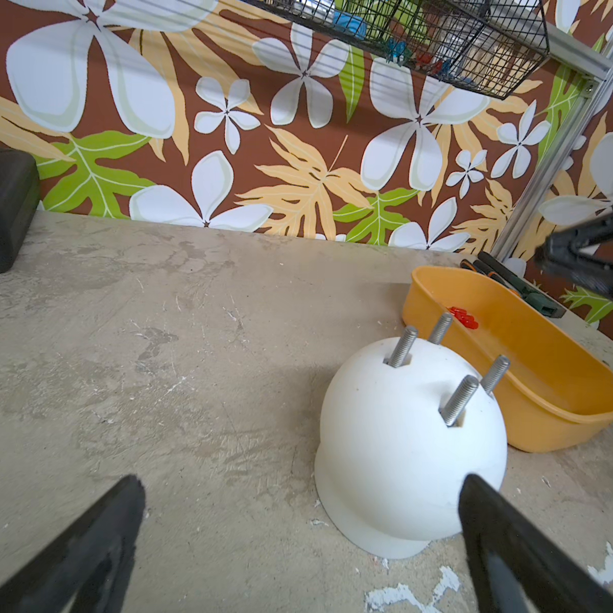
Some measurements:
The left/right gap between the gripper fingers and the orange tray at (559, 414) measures 213 millimeters right.
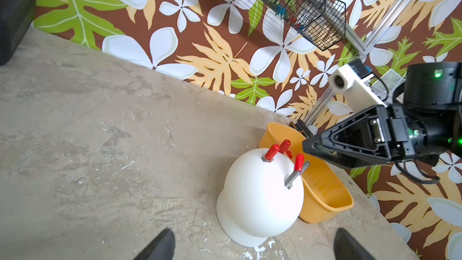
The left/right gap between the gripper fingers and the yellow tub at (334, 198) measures 189 millimeters right.
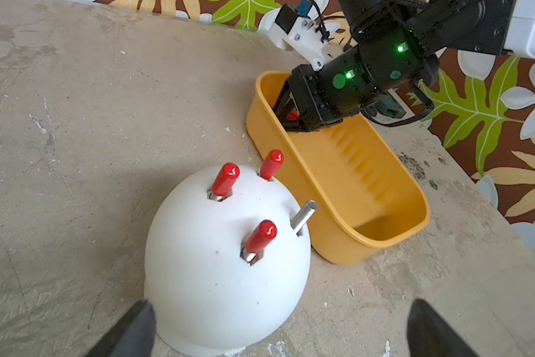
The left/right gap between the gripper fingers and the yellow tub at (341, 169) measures 80 millimeters right.
